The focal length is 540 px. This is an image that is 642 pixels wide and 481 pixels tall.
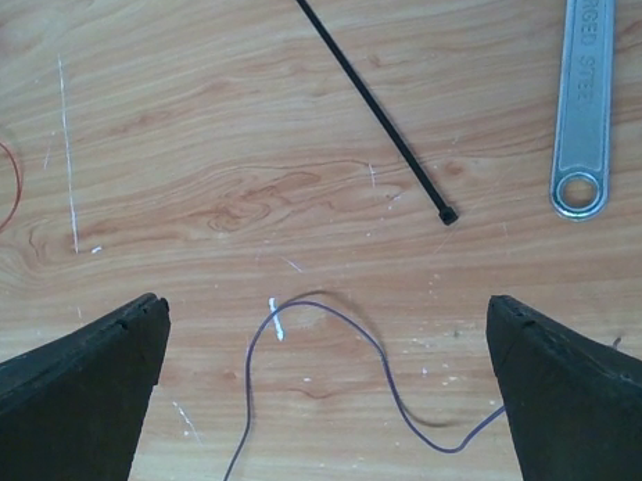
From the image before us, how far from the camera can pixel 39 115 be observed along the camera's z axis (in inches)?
17.24

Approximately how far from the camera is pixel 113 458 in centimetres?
11.6

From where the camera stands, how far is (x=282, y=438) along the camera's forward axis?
12.48 inches

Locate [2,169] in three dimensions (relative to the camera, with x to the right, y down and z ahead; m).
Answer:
(-0.265, -0.059, 0.448)

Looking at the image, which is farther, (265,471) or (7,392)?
(265,471)

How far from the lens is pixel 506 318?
0.421 ft

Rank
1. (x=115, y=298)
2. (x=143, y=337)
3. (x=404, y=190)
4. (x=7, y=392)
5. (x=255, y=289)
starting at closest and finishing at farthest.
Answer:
1. (x=7, y=392)
2. (x=143, y=337)
3. (x=404, y=190)
4. (x=255, y=289)
5. (x=115, y=298)

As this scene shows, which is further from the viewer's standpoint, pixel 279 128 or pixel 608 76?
pixel 279 128

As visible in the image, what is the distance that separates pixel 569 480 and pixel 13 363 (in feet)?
0.342

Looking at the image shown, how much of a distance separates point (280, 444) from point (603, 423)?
258 mm

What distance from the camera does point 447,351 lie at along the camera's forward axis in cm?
28.5

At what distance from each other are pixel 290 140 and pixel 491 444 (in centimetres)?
20.8

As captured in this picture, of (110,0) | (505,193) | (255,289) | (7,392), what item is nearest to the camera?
(7,392)

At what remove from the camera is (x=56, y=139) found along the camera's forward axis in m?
0.427

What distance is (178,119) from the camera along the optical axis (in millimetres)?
379

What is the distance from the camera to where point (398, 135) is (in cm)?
31.1

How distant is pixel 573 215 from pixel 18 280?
0.398 meters

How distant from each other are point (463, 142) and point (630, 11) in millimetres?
104

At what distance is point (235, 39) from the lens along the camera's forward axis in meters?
0.368

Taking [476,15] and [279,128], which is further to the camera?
[279,128]

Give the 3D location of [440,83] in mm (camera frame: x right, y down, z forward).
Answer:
(68, -89, 305)

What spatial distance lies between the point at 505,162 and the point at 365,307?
0.110 m

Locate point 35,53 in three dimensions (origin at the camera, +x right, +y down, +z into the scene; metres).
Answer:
(-0.239, -0.157, 0.450)
